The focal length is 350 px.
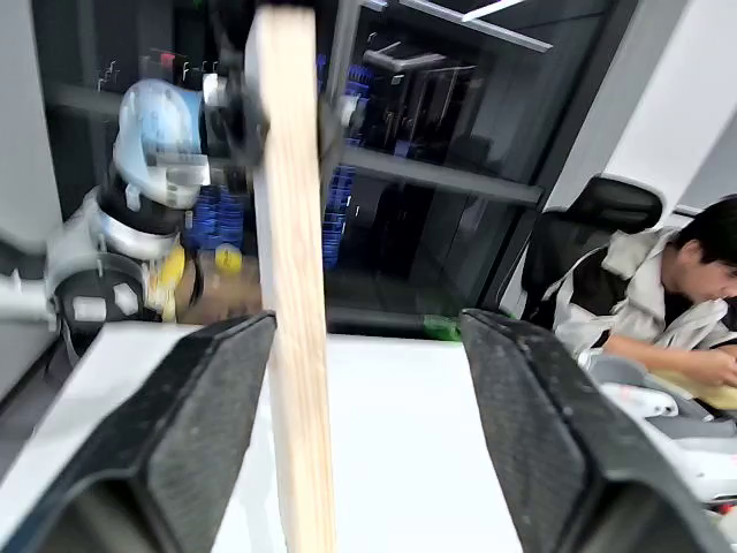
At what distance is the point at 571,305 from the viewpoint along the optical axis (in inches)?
38.87

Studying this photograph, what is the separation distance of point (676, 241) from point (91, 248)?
4.050 ft

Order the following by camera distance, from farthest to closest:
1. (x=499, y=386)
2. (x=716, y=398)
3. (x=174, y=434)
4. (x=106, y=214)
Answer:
(x=716, y=398) → (x=106, y=214) → (x=499, y=386) → (x=174, y=434)

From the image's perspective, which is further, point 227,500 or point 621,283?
point 621,283

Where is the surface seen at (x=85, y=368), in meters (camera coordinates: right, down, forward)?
(-0.417, 0.105, 0.517)

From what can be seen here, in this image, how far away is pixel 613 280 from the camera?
959 millimetres

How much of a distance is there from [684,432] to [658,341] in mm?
623

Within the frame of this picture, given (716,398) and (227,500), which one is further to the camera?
(716,398)

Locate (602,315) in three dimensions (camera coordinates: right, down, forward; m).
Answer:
(0.643, 0.050, 0.960)

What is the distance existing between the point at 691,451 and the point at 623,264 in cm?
59.4

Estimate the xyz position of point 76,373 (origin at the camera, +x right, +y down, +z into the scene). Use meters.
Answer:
(-0.423, 0.112, 0.507)

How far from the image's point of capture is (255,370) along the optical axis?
8.7cm

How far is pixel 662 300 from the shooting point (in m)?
0.96

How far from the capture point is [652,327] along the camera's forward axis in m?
0.99

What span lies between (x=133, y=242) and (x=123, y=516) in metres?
0.28

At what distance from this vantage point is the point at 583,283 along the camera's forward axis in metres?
0.99

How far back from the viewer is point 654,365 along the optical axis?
903mm

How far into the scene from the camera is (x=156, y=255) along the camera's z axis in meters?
0.28

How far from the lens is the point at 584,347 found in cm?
94.2

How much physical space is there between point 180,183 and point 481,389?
0.780ft

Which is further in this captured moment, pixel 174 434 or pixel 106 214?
pixel 106 214

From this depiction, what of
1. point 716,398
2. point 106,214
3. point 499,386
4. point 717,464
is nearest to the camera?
point 499,386

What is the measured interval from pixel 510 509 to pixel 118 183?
0.998 ft
